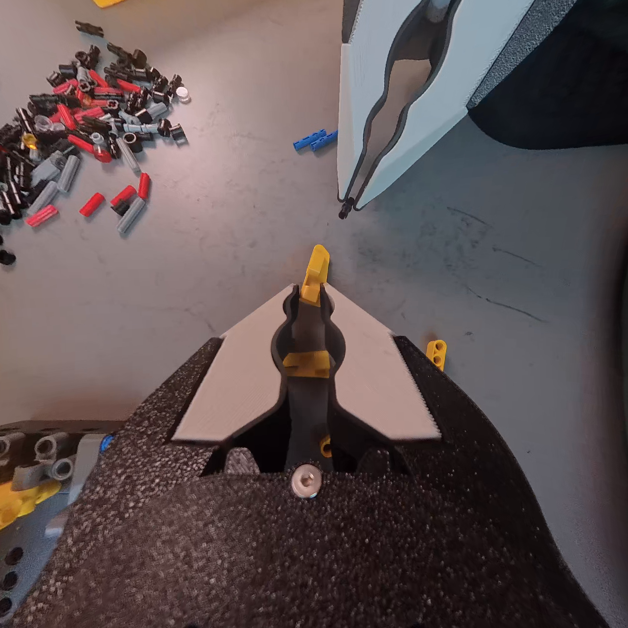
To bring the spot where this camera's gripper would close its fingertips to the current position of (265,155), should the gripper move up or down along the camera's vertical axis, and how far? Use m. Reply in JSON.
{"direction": "up", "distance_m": 0.092}

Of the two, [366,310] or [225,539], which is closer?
[225,539]

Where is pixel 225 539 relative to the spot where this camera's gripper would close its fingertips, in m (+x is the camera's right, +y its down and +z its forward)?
(-0.015, 0.052, -0.108)

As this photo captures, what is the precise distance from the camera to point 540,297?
0.567ft

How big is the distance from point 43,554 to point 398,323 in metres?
0.188

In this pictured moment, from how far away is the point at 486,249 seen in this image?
0.177 m

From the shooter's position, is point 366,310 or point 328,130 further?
point 328,130

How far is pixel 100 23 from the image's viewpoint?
186mm

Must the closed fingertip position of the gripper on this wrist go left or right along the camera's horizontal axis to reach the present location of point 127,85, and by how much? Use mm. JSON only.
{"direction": "left", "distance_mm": 122}

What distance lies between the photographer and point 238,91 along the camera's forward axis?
18.5 centimetres

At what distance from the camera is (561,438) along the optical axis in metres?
0.155

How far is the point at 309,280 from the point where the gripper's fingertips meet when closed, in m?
0.006

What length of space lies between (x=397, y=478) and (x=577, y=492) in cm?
17.8

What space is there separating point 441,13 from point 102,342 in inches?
9.52

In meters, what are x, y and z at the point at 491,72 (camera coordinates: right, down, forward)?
(0.075, -0.102, 0.112)

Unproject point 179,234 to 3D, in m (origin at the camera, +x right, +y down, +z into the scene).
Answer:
(-0.082, -0.048, 0.160)

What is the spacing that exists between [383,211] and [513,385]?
13.5 cm

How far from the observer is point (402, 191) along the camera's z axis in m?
0.181

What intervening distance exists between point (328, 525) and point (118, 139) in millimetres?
224

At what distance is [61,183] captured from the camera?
15.4 centimetres

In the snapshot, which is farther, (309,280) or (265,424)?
(309,280)

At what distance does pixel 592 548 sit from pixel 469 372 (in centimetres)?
11.1

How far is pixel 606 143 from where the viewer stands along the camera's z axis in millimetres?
201

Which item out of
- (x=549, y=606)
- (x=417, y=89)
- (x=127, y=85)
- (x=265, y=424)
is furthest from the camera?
(x=417, y=89)

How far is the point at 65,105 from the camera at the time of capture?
163mm

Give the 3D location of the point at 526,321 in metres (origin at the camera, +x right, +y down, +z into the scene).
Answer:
(0.136, 0.004, 0.168)

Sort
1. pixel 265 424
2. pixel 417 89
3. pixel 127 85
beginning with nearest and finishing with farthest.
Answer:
pixel 265 424
pixel 127 85
pixel 417 89
